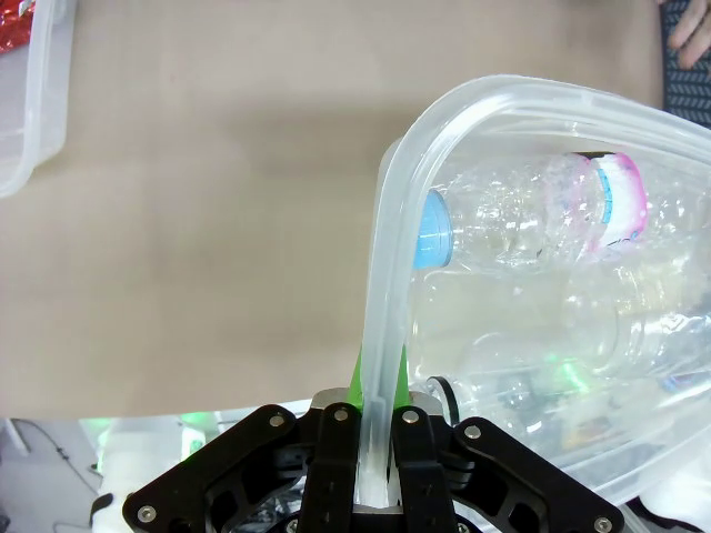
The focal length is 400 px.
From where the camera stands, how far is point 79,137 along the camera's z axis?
0.916ft

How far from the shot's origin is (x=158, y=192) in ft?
1.039

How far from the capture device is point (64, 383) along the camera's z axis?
35.5cm

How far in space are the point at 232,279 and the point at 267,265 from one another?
0.114 ft

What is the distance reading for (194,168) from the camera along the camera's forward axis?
0.318 m

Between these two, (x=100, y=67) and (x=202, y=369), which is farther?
(x=202, y=369)

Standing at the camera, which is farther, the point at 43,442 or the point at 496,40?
the point at 43,442

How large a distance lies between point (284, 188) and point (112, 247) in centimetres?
16.9

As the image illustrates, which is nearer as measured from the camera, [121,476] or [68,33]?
[68,33]

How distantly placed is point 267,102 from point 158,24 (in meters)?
0.122

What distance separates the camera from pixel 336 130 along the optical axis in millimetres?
335

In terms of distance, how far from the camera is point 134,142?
0.296 metres

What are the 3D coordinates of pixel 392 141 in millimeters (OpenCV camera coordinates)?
(34, -118, 349)

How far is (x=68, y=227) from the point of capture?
30.4 centimetres

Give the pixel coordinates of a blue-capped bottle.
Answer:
(522, 217)

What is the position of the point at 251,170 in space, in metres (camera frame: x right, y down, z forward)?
(-0.089, -0.088, 0.330)

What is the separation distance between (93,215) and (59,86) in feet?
0.412

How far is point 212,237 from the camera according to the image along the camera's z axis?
343 millimetres
